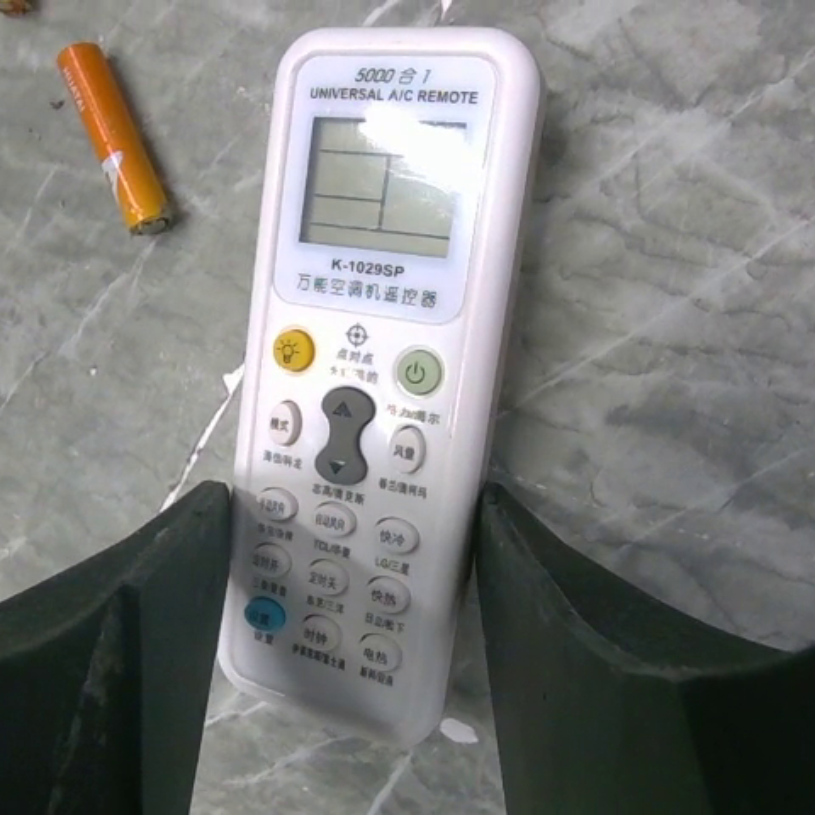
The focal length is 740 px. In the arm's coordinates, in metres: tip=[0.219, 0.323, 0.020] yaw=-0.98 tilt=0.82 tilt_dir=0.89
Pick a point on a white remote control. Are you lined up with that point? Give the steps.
White remote control: pixel (410, 102)
Spot straight below the gripper: (351, 496)
Offset right in the picture ≈ 0.016 m
Offset up in the picture ≈ 0.072 m
Picture right, in the arm's axes = (cos(yaw), sin(yaw)) = (cos(-0.98), sin(-0.98)) = (0.557, -0.830)
Picture up, in the arm's axes = (-sin(yaw), cos(yaw)) = (0.830, 0.557)
Move = offset right × picture right + offset up × picture up = 0.016 × (0.557, -0.830) + 0.072 × (0.830, 0.557) = (0.069, 0.027) m
Goal = tip + move = (0.219, 0.323) + (0.069, 0.027) = (0.288, 0.350) m
Distance to move = √(0.069² + 0.027²) = 0.074 m
Lined up (within 0.02 m)? 0.074 ≥ 0.02, so no
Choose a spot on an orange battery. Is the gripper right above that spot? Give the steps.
Orange battery: pixel (140, 194)
Spot straight below the gripper: (351, 496)
Offset right in the picture ≈ -0.048 m
Offset up in the picture ≈ 0.063 m
Picture right, in the arm's axes = (cos(yaw), sin(yaw)) = (cos(-0.98), sin(-0.98)) = (0.557, -0.830)
Picture up, in the arm's axes = (-sin(yaw), cos(yaw)) = (0.830, 0.557)
Move = offset right × picture right + offset up × picture up = -0.048 × (0.557, -0.830) + 0.063 × (0.830, 0.557) = (0.026, 0.075) m
Goal = tip + move = (0.219, 0.323) + (0.026, 0.075) = (0.245, 0.398) m
Distance to move = √(0.026² + 0.075²) = 0.079 m
Lined up (within 0.02 m)? 0.079 ≥ 0.02, so no
